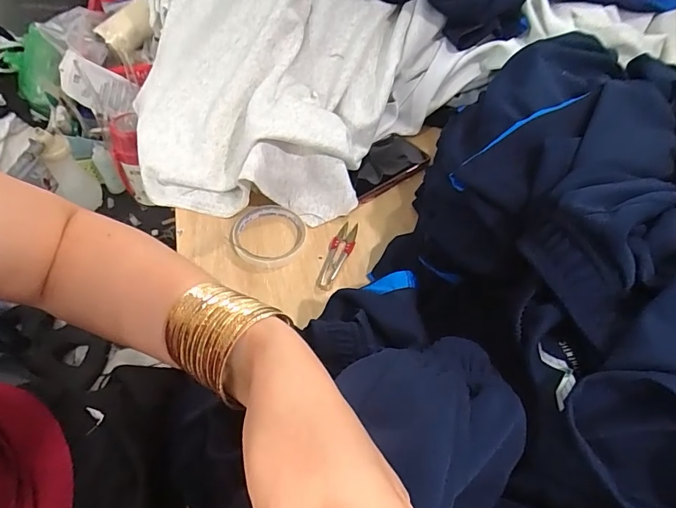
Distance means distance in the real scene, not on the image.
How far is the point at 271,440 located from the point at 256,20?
0.570 metres

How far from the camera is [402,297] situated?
389 mm

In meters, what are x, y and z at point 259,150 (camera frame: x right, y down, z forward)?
(-0.088, -0.116, 0.469)

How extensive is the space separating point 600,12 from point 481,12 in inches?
6.67

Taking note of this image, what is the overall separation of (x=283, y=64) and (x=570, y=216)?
1.298ft

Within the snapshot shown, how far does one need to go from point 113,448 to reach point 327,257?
0.906 ft

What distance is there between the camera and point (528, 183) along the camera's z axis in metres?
0.356

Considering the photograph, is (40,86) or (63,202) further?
(40,86)

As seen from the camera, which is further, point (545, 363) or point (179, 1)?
point (179, 1)

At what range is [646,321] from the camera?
0.256 metres

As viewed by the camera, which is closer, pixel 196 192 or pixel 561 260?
pixel 561 260

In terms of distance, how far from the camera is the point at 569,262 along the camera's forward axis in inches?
11.01

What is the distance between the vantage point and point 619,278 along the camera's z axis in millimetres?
273

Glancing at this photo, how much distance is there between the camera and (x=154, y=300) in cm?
23.8

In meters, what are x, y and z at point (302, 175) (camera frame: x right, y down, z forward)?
(-0.044, -0.097, 0.522)

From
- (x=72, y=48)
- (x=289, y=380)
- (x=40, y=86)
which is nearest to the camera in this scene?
(x=289, y=380)

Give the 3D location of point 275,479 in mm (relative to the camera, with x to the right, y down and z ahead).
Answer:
(-23, 82, 153)

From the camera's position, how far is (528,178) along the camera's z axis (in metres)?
0.356

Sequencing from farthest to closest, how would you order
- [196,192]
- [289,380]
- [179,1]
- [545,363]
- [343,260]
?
[179,1] > [196,192] > [343,260] > [545,363] > [289,380]

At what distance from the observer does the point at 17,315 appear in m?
1.257

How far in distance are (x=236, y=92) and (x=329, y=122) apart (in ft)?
0.410

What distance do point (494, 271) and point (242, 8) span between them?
19.73 inches

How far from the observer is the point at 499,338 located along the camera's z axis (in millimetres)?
341
